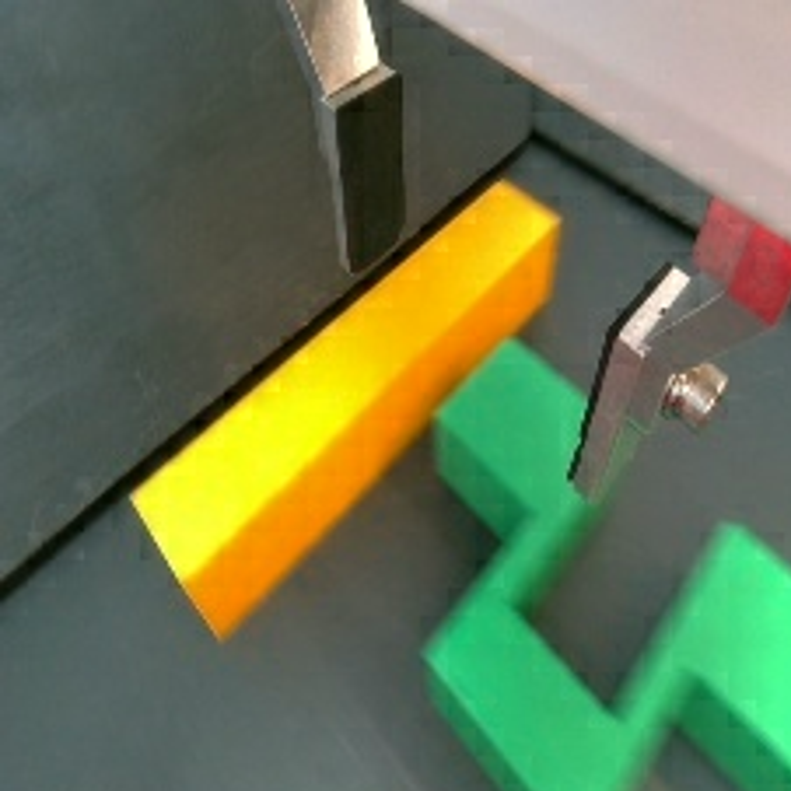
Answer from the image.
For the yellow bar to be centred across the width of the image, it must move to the right.
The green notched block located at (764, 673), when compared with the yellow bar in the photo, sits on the right.
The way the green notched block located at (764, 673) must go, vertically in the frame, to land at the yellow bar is up.
